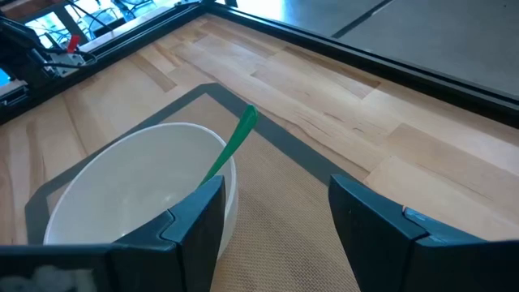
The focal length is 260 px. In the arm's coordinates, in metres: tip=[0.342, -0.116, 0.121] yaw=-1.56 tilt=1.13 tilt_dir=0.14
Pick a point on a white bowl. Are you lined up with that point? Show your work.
White bowl: at (122, 186)
Where the gripper would land if lowered straight down: (316, 279)
Error right in the picture ≈ -0.161 m
Error up in the picture ≈ 0.076 m
Picture right, in the arm's axes = (cos(yaw), sin(yaw)) = (cos(-1.56), sin(-1.56)) = (0.011, -1.000)
Picture up, in the arm's axes = (-sin(yaw), cos(yaw)) = (1.000, 0.011)
Move = error right × picture right + error up × picture up = -0.161 × (0.011, -1.000) + 0.076 × (1.000, 0.011) = (0.074, 0.162) m
New position = tip + move = (0.342, -0.116) + (0.074, 0.162) = (0.416, 0.046) m
Length of the move = √(0.074² + 0.162²) = 0.178 m
Lined up (within 0.02 m)? 0.178 ≥ 0.02, so no
